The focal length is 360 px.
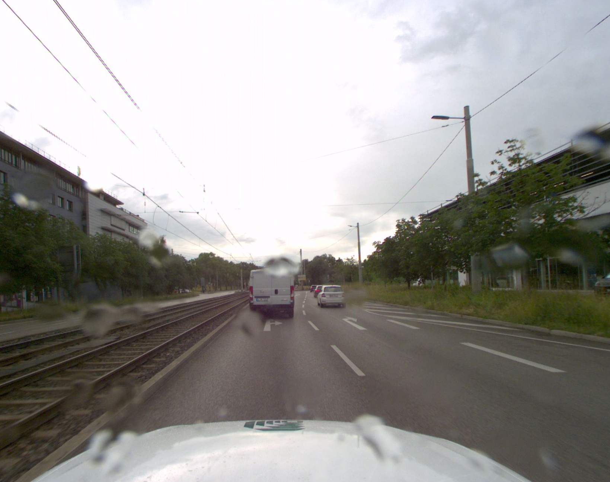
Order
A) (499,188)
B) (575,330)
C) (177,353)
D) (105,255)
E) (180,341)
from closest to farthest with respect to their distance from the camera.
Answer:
(177,353)
(180,341)
(575,330)
(499,188)
(105,255)

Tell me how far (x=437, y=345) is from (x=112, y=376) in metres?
7.23

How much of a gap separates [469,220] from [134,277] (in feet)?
156

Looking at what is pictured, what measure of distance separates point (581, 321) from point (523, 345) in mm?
3383

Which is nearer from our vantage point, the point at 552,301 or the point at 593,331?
the point at 593,331

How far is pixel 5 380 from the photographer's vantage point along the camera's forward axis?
5.67 m

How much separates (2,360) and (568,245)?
1762 centimetres

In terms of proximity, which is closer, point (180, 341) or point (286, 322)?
point (180, 341)

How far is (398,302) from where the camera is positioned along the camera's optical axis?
24142mm

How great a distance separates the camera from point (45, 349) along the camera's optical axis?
8.52 metres

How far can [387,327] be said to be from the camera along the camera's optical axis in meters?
12.6

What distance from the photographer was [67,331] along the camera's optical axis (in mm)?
12943

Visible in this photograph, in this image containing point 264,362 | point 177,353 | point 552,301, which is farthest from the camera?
point 552,301

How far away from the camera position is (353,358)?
23.8 feet

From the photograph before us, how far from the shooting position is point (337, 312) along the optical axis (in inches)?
740

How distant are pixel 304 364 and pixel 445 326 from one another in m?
7.77

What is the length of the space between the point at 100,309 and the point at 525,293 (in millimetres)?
36783

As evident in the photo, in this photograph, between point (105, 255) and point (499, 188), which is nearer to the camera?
point (499, 188)

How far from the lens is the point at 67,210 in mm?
58306

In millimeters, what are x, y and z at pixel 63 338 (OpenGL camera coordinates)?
(-8418, -3320, -11458)

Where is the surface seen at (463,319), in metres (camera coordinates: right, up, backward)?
(6.30, -3.17, -15.00)

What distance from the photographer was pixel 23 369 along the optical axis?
20.8 feet

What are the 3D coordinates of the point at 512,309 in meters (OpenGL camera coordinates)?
(7.64, -2.62, -14.15)
